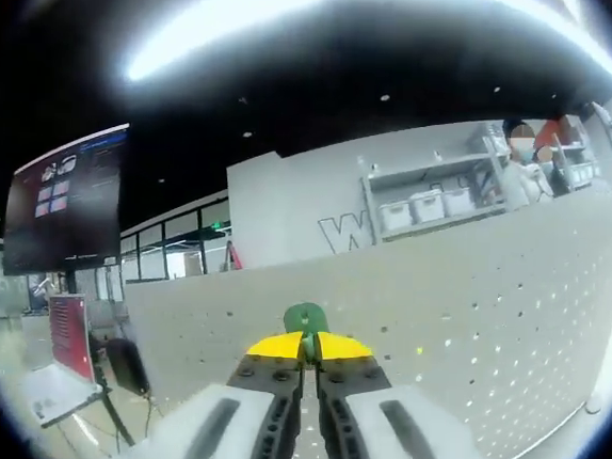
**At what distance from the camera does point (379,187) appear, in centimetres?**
Roughly 228.3 centimetres.

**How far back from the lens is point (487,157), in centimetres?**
Roughly 178.7 centimetres.

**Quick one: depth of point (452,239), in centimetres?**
Roughly 14.4 centimetres.

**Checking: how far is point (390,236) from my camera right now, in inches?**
Roughly 74.8 inches.

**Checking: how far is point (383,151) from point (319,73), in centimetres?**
Roughly 134.2 centimetres.

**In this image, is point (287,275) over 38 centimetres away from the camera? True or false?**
False.

